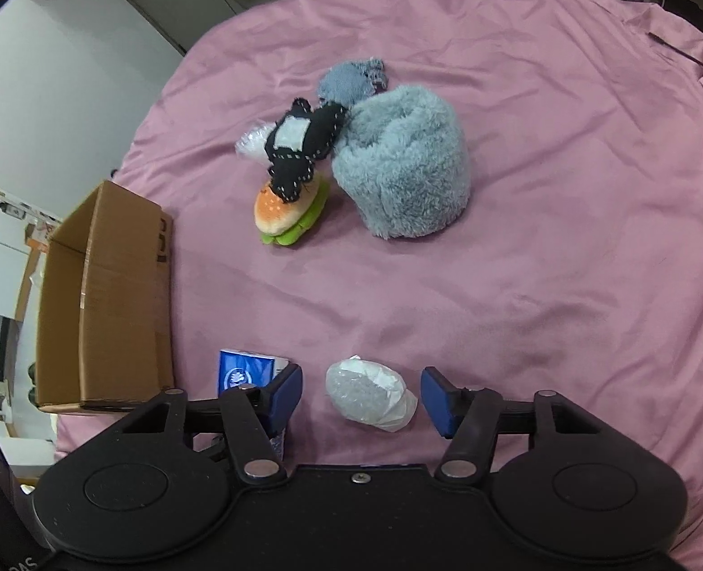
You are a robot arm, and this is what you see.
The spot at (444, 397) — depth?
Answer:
9.9 cm
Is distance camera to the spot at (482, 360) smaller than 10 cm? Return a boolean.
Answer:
False
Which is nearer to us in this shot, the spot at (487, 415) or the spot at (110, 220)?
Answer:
The spot at (487, 415)
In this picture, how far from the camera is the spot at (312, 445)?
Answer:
19.2 cm
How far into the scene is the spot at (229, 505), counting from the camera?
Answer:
4.6 cm
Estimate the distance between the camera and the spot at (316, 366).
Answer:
20.6 cm
